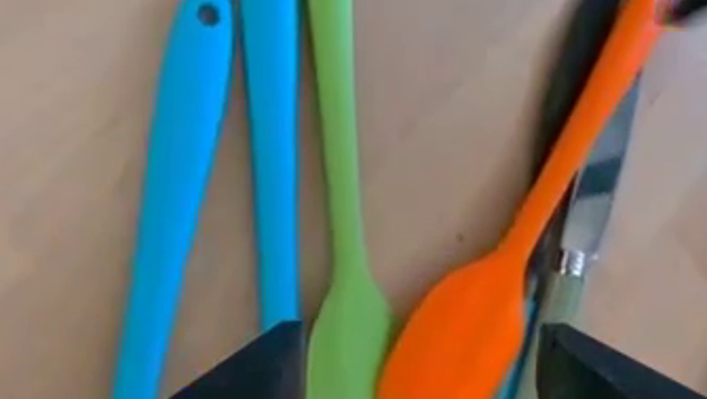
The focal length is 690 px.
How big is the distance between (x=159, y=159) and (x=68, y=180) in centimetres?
2.4

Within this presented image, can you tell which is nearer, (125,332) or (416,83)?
(125,332)

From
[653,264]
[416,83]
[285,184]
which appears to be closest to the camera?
[285,184]

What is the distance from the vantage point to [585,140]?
23.6 centimetres

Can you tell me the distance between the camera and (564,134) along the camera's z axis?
0.236 m

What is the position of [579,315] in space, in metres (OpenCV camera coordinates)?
(0.079, 0.041, 0.236)

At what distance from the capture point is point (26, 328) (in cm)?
17.2

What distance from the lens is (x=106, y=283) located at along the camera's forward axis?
0.593ft

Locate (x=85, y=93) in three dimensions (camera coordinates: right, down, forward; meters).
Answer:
(-0.072, -0.028, 0.184)

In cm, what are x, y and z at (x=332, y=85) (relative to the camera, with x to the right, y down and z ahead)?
(-0.6, -3.4, 20.5)

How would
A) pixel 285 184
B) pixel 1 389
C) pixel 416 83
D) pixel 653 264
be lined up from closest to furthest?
pixel 1 389, pixel 285 184, pixel 416 83, pixel 653 264

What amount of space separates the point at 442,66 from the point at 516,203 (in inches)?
2.07

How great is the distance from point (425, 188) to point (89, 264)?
103mm

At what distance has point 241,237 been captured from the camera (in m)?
0.196

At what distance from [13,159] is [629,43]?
20.3 cm

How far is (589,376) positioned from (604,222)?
170 millimetres

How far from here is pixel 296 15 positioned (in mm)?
203

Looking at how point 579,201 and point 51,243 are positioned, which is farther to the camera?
point 579,201

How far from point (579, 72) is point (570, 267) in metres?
0.070

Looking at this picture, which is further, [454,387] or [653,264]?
[653,264]

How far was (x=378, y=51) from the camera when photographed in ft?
0.718

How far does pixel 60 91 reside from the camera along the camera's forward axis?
181 mm

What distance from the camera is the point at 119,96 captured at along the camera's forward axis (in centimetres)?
18.7
